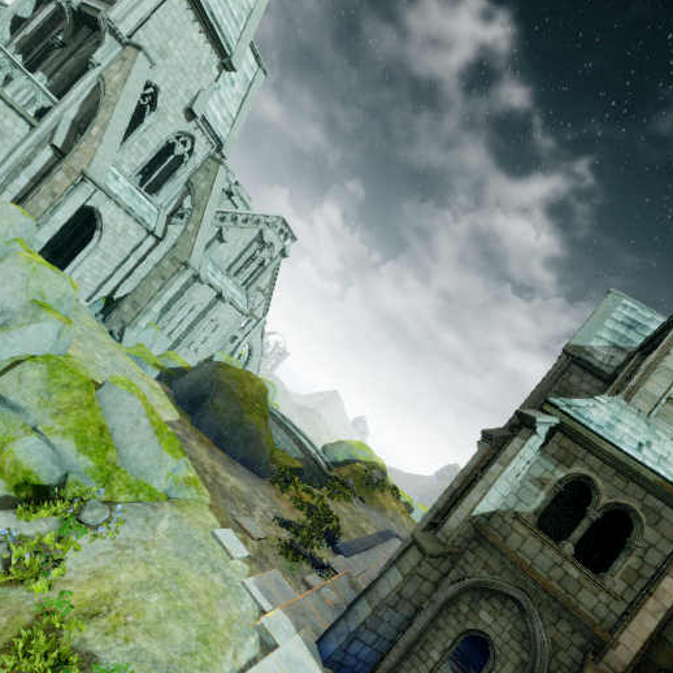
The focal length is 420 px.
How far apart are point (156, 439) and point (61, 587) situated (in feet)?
16.3

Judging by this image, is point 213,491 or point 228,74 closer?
point 213,491

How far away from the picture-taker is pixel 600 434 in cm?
1023

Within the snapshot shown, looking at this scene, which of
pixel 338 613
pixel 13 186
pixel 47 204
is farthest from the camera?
pixel 13 186

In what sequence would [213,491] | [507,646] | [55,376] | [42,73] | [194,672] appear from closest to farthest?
[194,672]
[507,646]
[55,376]
[213,491]
[42,73]

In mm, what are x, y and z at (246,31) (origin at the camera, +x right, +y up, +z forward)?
(-5058, 16801, 23494)

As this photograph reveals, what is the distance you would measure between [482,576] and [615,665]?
288cm

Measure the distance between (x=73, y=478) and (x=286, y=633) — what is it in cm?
666

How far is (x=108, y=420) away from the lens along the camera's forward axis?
12.0 metres

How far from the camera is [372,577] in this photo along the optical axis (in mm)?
18040

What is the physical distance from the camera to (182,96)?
22.6 m

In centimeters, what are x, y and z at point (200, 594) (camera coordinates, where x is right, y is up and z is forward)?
(-300, -568, 883)

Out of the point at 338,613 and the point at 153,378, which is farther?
the point at 153,378

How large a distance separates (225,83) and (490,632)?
2866 cm

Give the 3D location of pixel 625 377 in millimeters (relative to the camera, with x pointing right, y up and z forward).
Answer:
(10602, -1550, 15622)

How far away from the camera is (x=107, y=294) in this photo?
24.4 meters

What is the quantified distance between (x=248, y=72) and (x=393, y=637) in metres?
30.1

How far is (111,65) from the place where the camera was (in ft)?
62.9

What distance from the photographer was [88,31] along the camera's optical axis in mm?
20966

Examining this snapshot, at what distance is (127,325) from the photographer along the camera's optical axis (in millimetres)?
22322

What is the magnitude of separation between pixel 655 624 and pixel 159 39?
28.1 metres

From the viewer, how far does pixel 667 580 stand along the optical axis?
9.02 m

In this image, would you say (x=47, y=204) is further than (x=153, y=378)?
No
